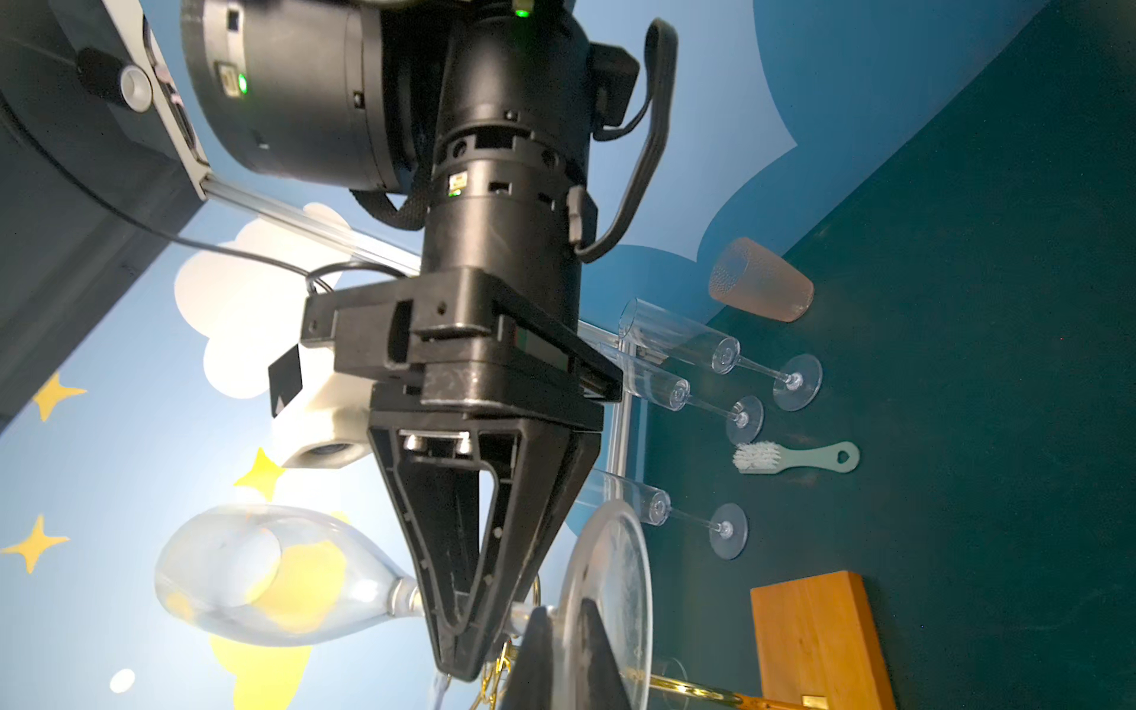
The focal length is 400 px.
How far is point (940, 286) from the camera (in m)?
0.379
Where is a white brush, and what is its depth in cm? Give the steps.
Location: (759, 457)
Endpoints: (733, 457), (859, 457)
Apparent size = 859 - 733 = 126 px
Physical size: about 15.5 cm
Depth = focal length * physical size / apparent size = 400 * 15.5 / 126 = 49.2 cm
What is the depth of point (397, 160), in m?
0.136
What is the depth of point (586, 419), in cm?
12.4
